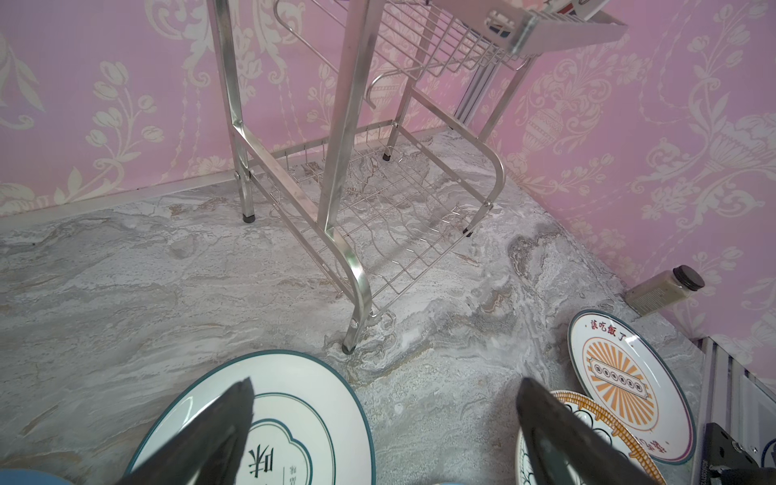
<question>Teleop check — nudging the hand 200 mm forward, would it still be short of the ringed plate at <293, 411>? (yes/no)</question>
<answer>no</answer>
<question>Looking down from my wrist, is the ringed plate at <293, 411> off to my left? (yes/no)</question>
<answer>yes</answer>
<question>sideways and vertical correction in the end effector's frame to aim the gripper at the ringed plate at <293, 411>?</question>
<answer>left 93 mm; down 189 mm</answer>
